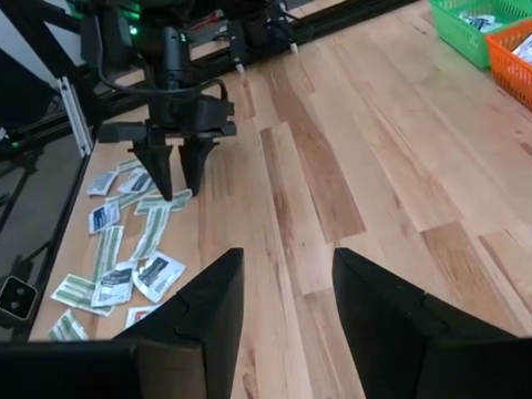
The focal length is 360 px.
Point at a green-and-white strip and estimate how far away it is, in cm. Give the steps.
Position in the image: (77, 288)
Edges: (79, 307), (90, 281)
Size in the image = sqrt((90 - 79)**2 + (307 - 281)**2) = 28 px
Real size ~ 3.2 cm
Distance from the camera = focal length * real size / size in the image = 360 * 3.2 / 28 = 41.1 cm
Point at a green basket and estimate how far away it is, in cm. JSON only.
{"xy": [463, 37], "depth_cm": 47.0}
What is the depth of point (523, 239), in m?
0.306
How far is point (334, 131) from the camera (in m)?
0.482
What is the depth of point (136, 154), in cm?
42.9
